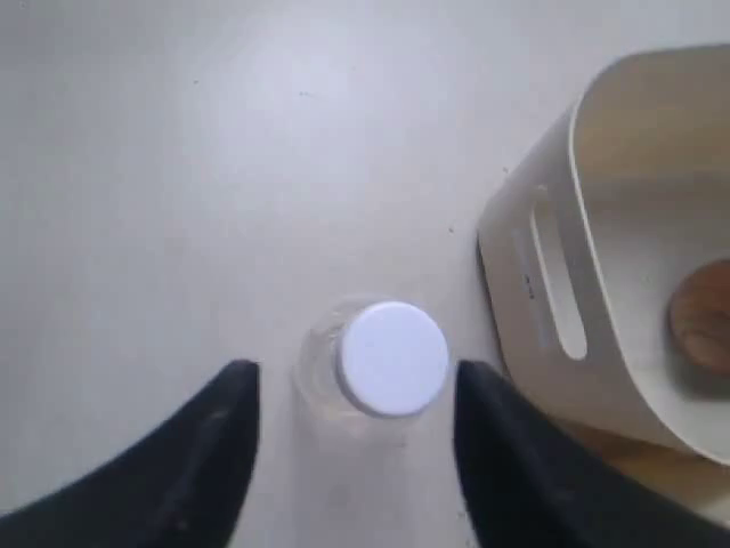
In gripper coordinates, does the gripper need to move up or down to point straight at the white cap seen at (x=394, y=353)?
down

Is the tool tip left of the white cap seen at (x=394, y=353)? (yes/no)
yes

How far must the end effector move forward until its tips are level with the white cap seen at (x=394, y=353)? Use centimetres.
6.0

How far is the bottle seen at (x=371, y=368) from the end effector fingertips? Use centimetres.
6.3

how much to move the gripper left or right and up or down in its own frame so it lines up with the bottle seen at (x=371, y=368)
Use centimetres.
0.4 to the right / 2.8 down

